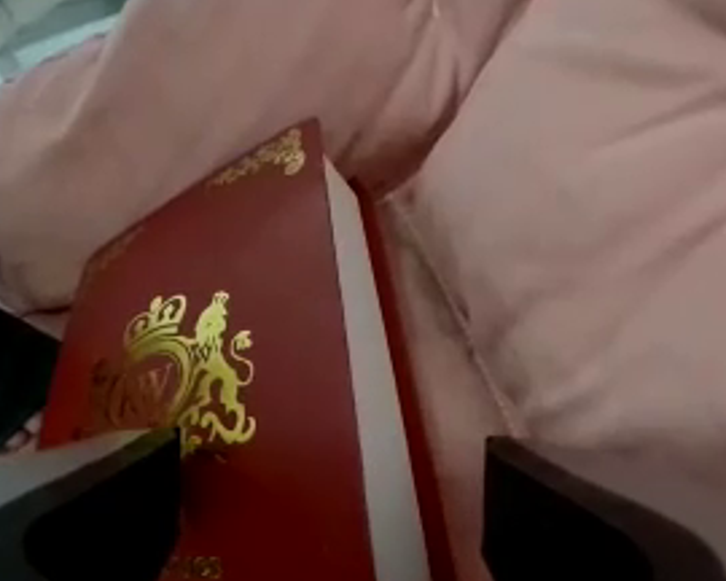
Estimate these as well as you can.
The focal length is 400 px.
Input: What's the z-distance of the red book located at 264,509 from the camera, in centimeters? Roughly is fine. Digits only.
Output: 9
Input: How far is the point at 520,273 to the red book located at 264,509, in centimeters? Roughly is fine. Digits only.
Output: 10
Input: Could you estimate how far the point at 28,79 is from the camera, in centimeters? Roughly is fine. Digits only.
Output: 19
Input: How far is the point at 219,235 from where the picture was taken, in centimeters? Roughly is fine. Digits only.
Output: 13
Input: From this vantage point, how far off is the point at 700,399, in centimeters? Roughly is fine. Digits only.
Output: 8
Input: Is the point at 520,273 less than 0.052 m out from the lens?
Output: No.
